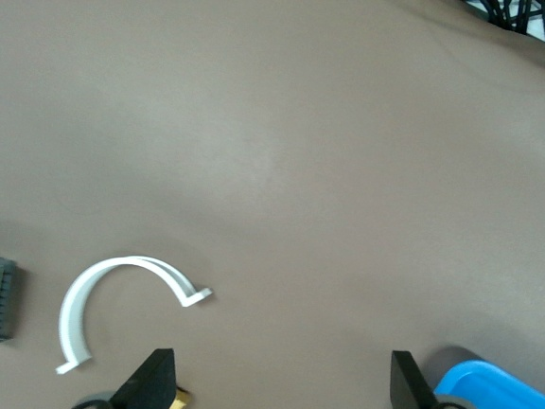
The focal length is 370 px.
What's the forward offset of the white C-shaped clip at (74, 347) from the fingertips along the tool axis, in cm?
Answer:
25.2
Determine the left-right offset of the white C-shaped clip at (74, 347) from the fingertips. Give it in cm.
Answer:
26.1 left
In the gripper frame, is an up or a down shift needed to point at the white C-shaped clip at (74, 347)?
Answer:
down
